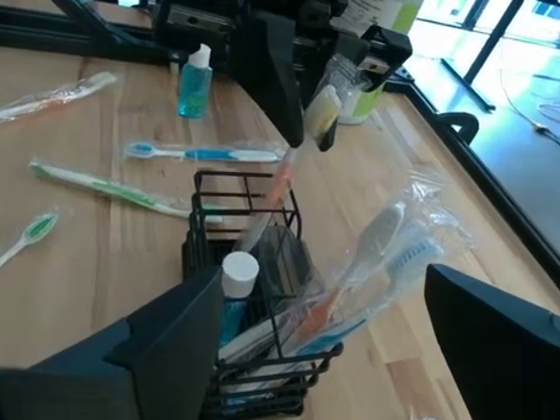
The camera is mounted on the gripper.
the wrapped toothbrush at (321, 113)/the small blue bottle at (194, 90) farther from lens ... small blue bottle
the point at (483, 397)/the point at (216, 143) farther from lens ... point at (216, 143)
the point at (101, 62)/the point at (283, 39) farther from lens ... point at (101, 62)
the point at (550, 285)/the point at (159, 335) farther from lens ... point at (550, 285)
